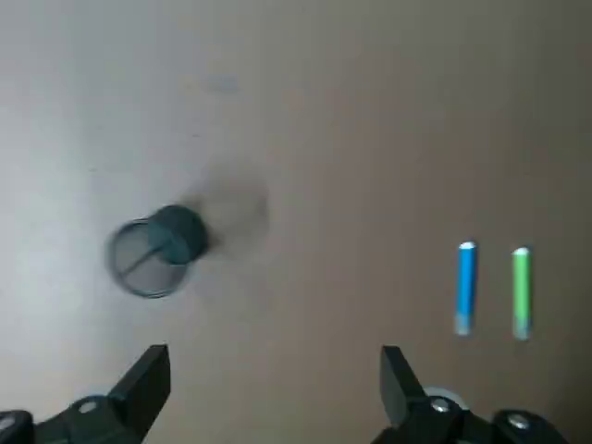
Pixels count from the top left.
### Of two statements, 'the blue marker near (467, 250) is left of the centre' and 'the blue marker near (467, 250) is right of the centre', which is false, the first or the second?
The first

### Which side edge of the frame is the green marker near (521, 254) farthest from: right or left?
Left

